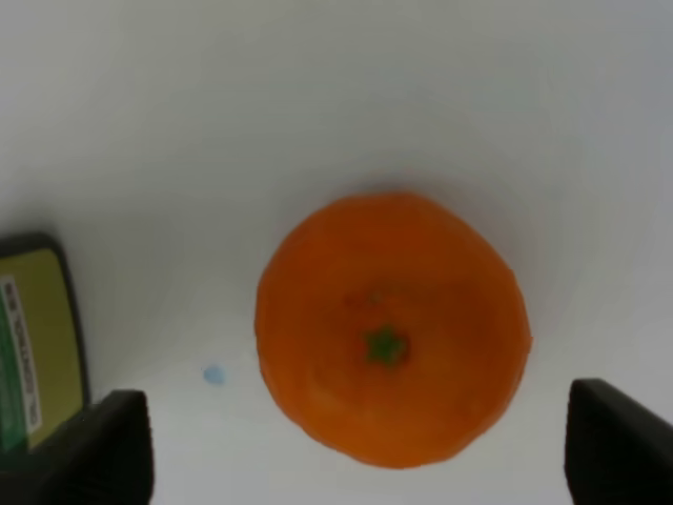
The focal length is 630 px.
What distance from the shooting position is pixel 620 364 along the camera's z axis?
0.709 feet

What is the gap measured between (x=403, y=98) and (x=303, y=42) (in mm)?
37

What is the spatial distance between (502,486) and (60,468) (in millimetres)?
173

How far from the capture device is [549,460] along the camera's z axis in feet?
0.73

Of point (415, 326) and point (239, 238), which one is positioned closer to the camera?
point (415, 326)

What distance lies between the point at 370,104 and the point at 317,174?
0.093 ft

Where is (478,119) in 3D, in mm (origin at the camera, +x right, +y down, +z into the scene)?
(46, -45, 207)

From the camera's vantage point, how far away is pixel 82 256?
21.7cm

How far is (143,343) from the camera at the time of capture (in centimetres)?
22.1

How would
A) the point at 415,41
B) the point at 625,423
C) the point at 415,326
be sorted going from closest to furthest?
the point at 625,423
the point at 415,326
the point at 415,41

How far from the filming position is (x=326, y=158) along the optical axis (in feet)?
0.69

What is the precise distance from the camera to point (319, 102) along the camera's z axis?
0.21m

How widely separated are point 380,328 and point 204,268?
0.259 feet

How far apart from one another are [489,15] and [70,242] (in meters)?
0.16

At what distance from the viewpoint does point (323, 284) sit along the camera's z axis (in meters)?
0.17

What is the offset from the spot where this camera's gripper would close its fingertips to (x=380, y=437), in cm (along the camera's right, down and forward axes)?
(0.7, 1.6, 4.5)

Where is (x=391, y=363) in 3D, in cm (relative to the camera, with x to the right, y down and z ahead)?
(1.4, 2.7, 16.2)

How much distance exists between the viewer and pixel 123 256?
0.22 metres

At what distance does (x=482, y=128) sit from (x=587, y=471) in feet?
0.41

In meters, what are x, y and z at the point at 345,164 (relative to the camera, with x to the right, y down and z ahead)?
(0.003, -0.031, 0.210)

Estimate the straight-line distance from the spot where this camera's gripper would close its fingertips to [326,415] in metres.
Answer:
0.05

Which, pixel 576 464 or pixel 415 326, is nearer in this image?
pixel 576 464

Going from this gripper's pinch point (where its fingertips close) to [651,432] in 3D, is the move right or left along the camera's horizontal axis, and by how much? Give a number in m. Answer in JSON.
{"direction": "right", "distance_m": 0.042}

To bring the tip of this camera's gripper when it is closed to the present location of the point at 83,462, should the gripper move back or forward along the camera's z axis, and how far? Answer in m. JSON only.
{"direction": "back", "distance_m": 0.027}

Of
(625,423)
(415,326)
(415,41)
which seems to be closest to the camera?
(625,423)

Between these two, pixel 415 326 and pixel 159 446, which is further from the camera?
pixel 159 446

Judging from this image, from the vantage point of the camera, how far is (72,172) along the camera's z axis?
0.700ft
